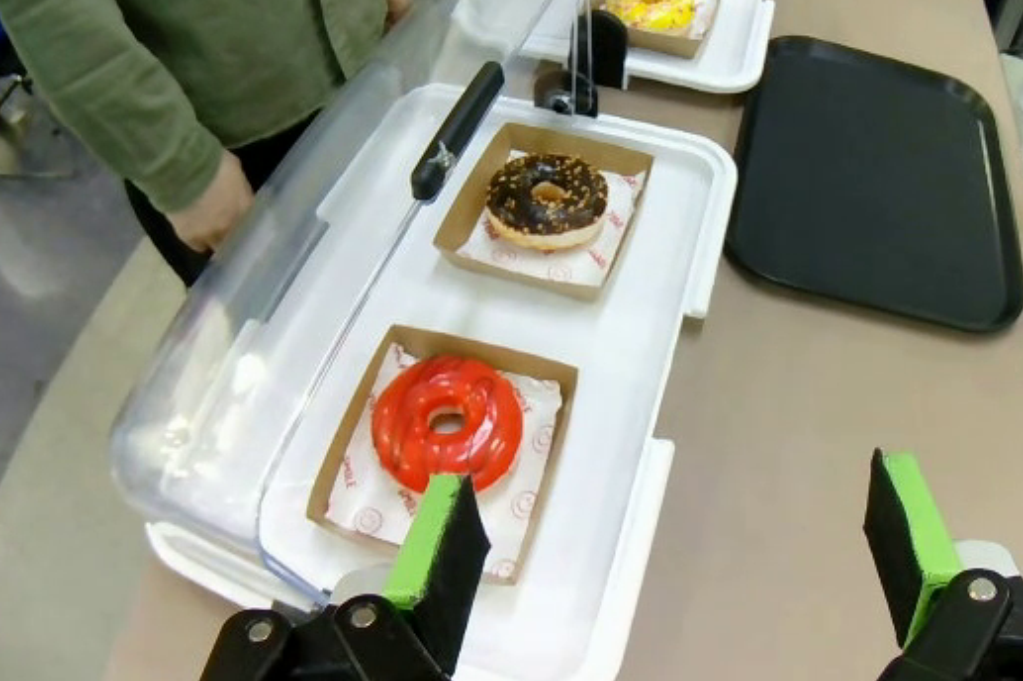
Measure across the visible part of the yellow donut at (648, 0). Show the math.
True span ≈ 9.3 cm
Edge pixels: (604, 2), (693, 2)
Span in pixels = 693 − 604 = 89 px
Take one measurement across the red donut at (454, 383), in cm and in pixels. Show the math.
True span ≈ 9.1 cm
Edge pixels: (372, 424), (521, 424)
Span in pixels = 521 − 372 = 149 px
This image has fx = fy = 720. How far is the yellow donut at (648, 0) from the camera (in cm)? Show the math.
Distance from the camera = focal length × true span ÷ span in pixels = 720 × 9.3 ÷ 89 = 75.2 cm
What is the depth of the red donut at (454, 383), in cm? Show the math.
Distance from the camera = focal length × true span ÷ span in pixels = 720 × 9.1 ÷ 149 = 44.0 cm
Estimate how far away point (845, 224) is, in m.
0.584
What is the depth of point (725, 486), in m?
0.438
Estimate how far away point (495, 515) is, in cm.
40.6
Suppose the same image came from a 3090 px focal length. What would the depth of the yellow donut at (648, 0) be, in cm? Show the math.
Distance from the camera = focal length × true span ÷ span in pixels = 3090 × 9.3 ÷ 89 = 322.9 cm
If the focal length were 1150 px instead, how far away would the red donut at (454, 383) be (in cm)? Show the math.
Distance from the camera = focal length × true span ÷ span in pixels = 1150 × 9.1 ÷ 149 = 70.2 cm
